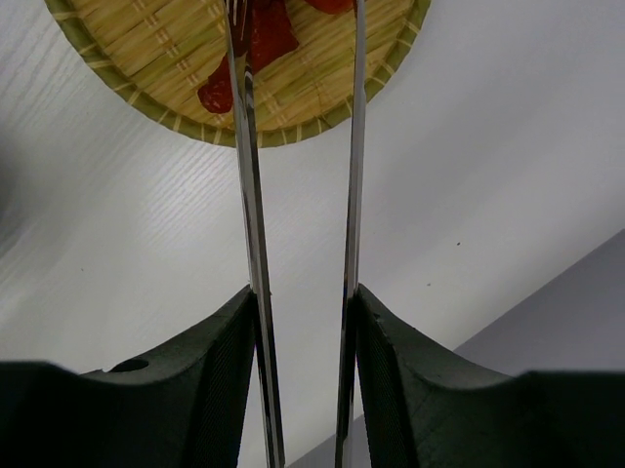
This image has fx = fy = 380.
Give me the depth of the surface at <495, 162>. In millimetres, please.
271
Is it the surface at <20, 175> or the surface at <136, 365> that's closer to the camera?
surface at <136, 365>
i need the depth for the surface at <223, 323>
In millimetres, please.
100
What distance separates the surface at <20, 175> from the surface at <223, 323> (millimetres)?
187
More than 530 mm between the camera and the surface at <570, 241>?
Nope.
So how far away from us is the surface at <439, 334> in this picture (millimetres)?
364
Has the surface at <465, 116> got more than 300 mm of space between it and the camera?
Nope.
